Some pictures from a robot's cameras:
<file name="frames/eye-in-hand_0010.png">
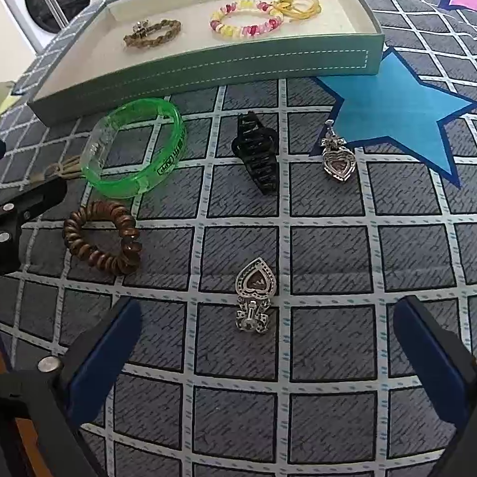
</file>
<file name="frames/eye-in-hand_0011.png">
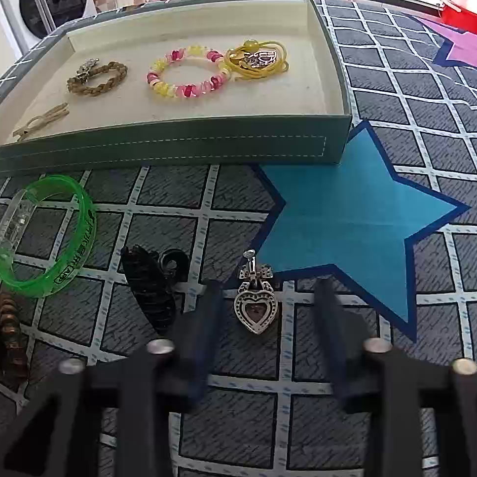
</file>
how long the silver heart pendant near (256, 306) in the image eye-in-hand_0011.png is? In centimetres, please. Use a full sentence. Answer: Measured end to end, the silver heart pendant near (256, 306) in the image eye-in-hand_0011.png is approximately 3 cm.
